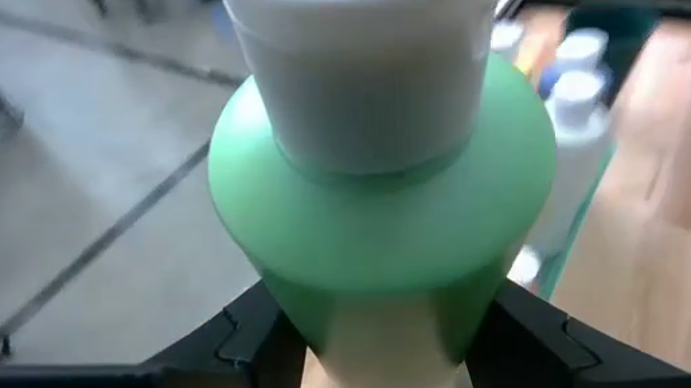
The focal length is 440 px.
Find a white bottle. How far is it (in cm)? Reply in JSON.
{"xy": [577, 112], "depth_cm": 28.0}
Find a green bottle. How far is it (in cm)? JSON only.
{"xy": [383, 153], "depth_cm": 4.6}
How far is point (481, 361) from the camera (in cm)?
8.7
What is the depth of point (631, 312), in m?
0.340
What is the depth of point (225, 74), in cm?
238.7
